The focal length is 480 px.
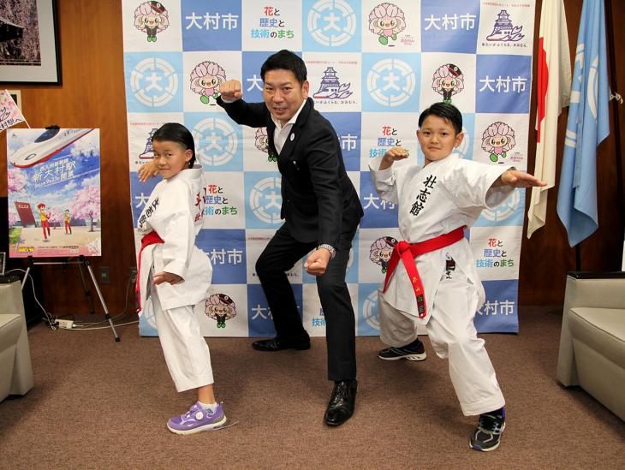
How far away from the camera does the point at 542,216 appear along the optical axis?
294cm

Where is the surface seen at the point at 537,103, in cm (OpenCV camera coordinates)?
(147, -86, 312)

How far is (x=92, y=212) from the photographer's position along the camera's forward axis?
2844 mm

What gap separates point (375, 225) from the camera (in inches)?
112

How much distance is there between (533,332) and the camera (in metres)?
2.94

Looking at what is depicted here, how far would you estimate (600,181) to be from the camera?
3.37 meters

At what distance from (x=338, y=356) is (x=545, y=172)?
180cm

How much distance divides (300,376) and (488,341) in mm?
1197

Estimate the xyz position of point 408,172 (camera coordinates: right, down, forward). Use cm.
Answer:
(44, -28, 215)

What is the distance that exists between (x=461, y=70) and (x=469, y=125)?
312mm

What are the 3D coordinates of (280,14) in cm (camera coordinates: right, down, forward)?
(-18, -123, 266)

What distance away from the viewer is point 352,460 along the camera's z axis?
169 cm

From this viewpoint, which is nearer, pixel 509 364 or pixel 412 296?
pixel 412 296

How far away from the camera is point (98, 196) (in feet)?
9.34

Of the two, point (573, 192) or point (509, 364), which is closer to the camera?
point (509, 364)

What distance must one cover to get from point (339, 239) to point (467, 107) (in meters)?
1.26

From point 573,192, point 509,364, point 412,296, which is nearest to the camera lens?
point 412,296

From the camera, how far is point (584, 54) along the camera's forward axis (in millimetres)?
2840

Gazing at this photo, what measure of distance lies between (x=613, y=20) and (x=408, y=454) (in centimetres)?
319

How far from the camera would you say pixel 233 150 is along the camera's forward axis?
2.78 m

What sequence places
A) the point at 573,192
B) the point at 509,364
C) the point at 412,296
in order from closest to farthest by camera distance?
the point at 412,296 → the point at 509,364 → the point at 573,192

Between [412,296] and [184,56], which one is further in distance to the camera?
[184,56]

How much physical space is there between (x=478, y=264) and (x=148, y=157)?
6.73ft
